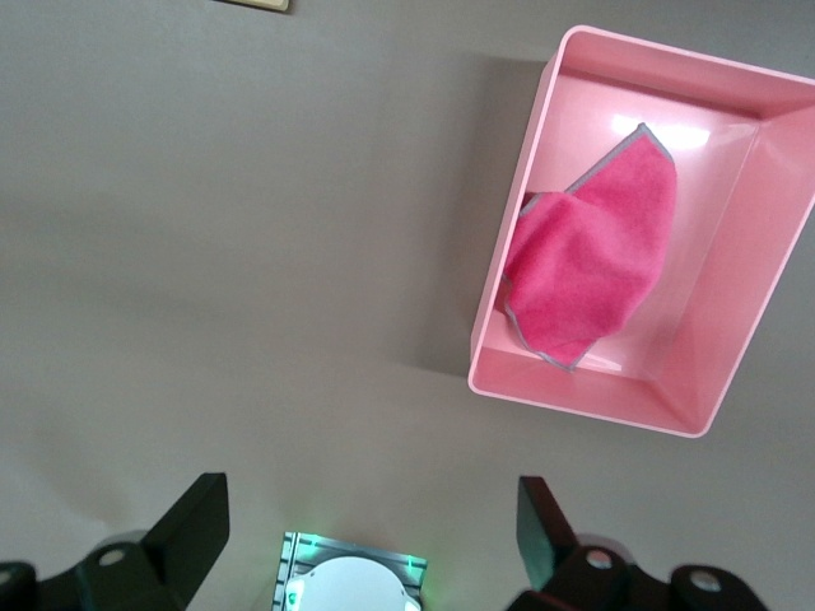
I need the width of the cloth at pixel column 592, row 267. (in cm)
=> 14
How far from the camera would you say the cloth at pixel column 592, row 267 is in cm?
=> 49
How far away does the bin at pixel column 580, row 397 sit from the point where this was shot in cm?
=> 50
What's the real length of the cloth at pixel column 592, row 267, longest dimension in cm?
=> 22
